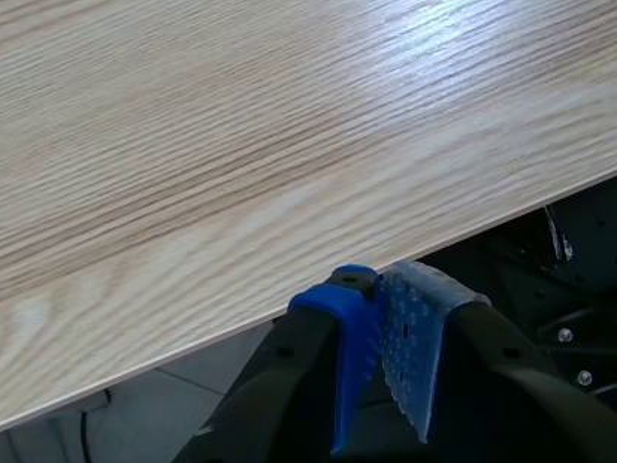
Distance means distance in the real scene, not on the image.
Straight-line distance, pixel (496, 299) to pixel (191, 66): 0.267 metres.
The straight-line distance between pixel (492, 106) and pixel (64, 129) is 0.141 metres.
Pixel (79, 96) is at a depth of 0.202 metres.
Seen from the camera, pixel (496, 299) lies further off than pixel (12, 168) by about 0.187 metres.
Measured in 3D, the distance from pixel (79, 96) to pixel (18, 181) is 0.035 metres.
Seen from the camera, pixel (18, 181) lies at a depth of 0.197 metres.
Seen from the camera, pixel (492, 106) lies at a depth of 0.191 metres.
